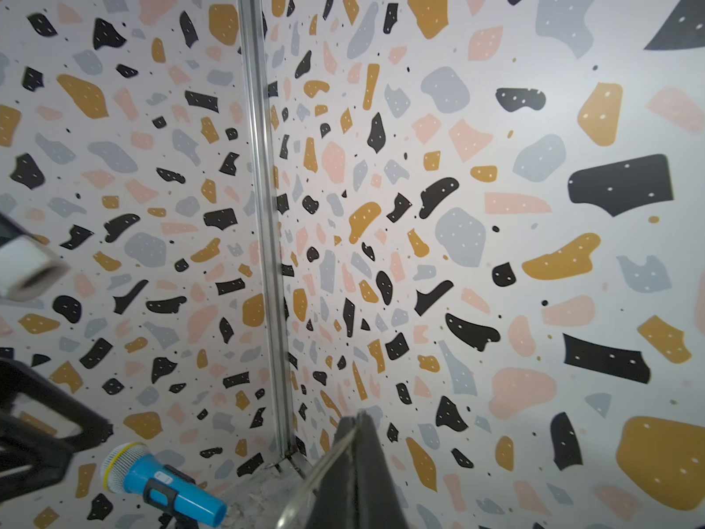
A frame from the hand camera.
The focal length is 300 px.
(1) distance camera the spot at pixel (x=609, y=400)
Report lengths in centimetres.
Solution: 23.1 cm.
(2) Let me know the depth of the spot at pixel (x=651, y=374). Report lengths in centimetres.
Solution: 21.1 cm.
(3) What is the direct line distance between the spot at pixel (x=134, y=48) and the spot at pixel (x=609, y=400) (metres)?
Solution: 0.724 m.
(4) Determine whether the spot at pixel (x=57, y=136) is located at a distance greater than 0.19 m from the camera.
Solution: Yes.
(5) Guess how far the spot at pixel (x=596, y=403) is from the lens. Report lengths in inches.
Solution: 9.4 in.
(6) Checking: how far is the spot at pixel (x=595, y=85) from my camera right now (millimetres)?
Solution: 215 mm.
